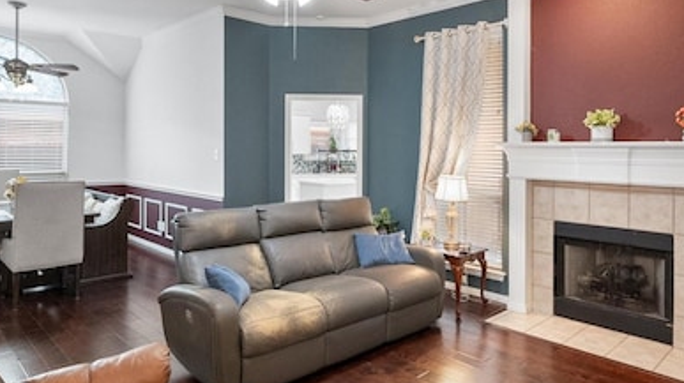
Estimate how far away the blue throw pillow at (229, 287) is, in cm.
324.6
